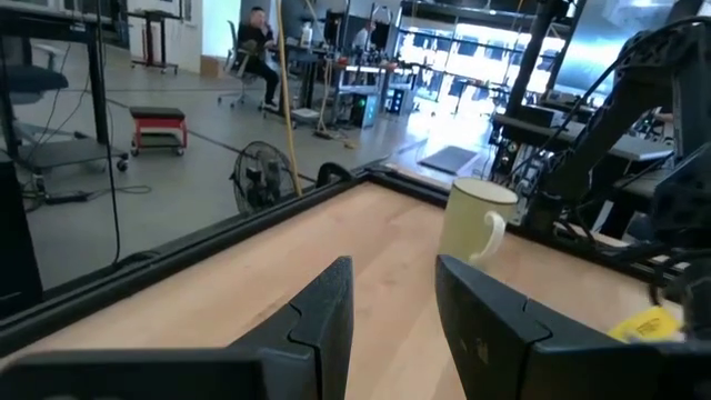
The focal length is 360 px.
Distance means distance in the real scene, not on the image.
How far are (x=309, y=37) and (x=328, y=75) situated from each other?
1.714 ft

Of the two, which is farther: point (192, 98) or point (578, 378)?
point (192, 98)

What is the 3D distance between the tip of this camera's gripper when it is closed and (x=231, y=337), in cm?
28.7

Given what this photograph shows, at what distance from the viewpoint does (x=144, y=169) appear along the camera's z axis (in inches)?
108.60

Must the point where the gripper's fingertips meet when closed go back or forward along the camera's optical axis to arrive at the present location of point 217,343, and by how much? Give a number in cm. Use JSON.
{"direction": "forward", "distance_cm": 22.0}

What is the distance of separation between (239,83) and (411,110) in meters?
2.807

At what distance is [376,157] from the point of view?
3600 mm

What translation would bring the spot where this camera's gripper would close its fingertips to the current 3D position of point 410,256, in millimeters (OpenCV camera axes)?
(68, 60, 435)

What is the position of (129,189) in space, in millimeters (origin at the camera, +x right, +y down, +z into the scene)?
(-1567, -99, 2442)

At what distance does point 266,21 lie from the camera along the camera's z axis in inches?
177.48

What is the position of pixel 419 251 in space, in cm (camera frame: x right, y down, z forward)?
(9.5, 7.5, 56.4)

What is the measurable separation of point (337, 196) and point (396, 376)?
1.362 feet

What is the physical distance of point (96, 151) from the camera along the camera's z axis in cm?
253.8

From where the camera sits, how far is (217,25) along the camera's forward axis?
5242mm

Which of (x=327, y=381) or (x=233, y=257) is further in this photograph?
(x=233, y=257)

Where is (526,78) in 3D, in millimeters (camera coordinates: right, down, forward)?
(544, -407, 1160)

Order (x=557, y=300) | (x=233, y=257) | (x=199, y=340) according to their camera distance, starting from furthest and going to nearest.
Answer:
(x=557, y=300) > (x=233, y=257) > (x=199, y=340)

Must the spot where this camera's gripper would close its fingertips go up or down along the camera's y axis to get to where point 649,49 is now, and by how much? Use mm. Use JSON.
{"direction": "up", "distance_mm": 184}

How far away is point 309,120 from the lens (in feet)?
14.991

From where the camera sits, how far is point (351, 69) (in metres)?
4.310

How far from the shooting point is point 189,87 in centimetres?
516.4

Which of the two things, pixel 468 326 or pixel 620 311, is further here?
pixel 620 311

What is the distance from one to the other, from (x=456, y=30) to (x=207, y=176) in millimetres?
3475

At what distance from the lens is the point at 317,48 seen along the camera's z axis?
430.2cm

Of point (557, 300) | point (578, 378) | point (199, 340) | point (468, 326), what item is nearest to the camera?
point (578, 378)

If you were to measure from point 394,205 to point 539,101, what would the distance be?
0.765 meters

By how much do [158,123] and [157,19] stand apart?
2671 mm
